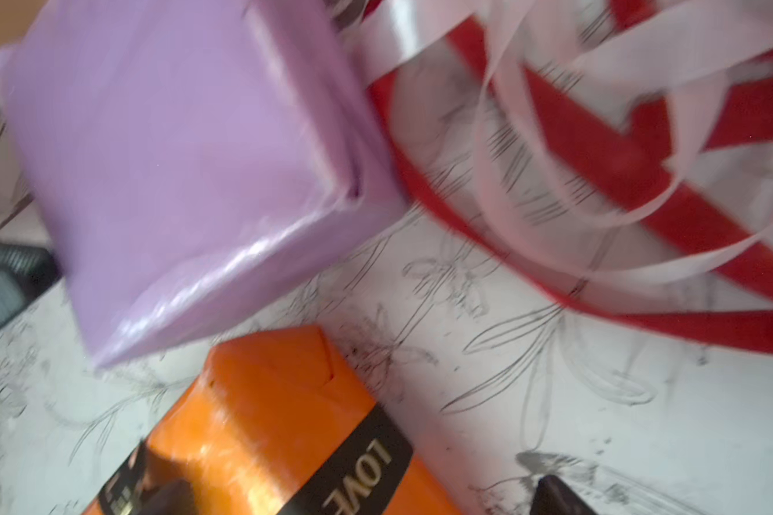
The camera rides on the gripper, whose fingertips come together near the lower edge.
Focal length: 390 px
In the end effector frame, what up/down move lines me up with the lilac box at column 194, row 127? [centimetres] A rough figure will do. Format: JSON Use signs: + is down.
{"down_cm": -7}
How much farther forward along the gripper's axis is the orange box at column 275, row 412 than the fingertips? [centimetres] A rough figure will do. Format: JSON
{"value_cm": 4}
State the lateral offset of the lilac box at column 194, row 127 with respect to the gripper tips. [centimetres] A rough figure will do. Format: JSON Positive means left.
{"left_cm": 6}
camera to the lilac box at column 194, row 127 distance pls
[centimetres] A rough figure will do. Format: JSON
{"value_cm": 13}
The orange box at column 275, row 412 — left of the gripper or not? Format: JSON
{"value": true}
